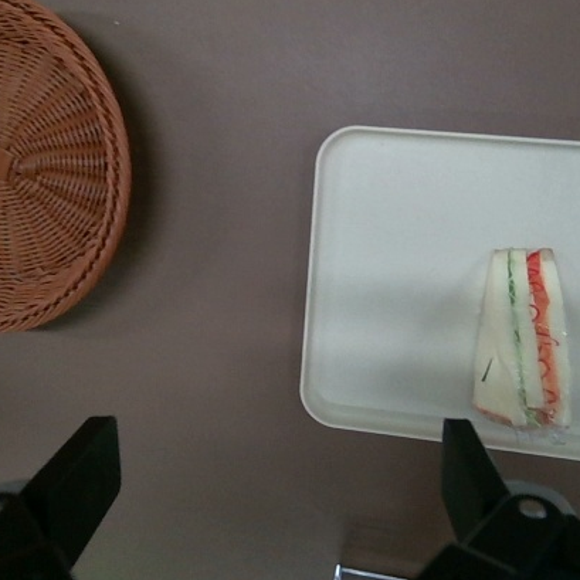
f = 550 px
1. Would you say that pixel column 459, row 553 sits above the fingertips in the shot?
no
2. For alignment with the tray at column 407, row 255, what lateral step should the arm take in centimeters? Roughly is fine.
right 8 centimeters
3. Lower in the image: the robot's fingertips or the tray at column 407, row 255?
the robot's fingertips
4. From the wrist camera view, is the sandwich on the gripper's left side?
no
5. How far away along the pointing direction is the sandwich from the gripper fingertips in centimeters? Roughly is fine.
approximately 24 centimeters
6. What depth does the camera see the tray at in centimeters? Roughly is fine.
approximately 47 centimeters
